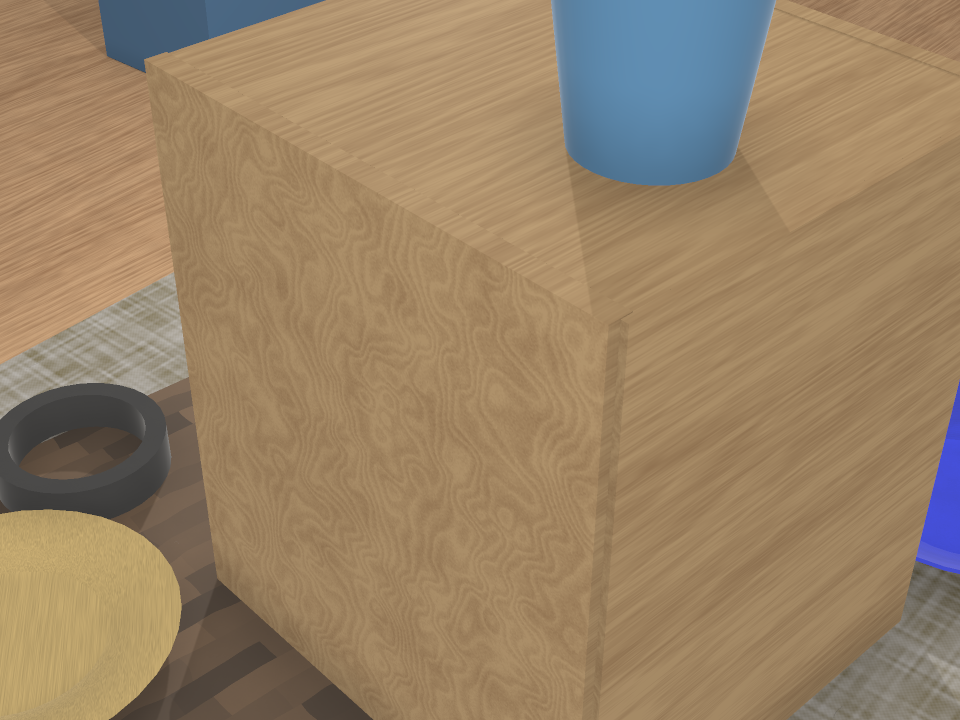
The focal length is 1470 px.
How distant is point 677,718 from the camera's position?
1.995ft

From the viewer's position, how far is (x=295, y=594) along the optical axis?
707 millimetres

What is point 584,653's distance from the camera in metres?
0.53

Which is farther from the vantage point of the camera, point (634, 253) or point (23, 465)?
point (23, 465)

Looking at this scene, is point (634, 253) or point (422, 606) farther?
point (422, 606)

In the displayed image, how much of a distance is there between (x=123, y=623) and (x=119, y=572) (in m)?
0.04

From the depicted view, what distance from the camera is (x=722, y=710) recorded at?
0.64m

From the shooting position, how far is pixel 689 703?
610 mm

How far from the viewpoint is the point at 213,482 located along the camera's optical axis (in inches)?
28.56

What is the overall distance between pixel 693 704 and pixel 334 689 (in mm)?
189

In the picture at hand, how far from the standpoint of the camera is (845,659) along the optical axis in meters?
0.72

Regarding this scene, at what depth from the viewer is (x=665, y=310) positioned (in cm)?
46.0

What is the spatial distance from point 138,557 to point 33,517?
0.225 feet

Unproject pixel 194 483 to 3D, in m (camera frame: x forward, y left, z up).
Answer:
(0.836, 0.162, -0.070)

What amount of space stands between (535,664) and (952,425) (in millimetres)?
407

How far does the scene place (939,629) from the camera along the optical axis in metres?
0.75

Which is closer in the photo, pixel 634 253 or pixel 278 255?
pixel 634 253

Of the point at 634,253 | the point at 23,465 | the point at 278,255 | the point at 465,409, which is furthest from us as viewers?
the point at 23,465

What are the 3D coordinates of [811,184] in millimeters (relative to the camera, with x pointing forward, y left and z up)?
(519, -117, 62)

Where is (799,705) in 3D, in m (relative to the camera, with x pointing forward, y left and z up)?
(0.703, -0.153, -0.165)

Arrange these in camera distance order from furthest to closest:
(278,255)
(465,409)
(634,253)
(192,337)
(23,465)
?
(23,465)
(192,337)
(278,255)
(465,409)
(634,253)

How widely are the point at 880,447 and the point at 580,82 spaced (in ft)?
0.75

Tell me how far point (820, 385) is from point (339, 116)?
21.1 centimetres
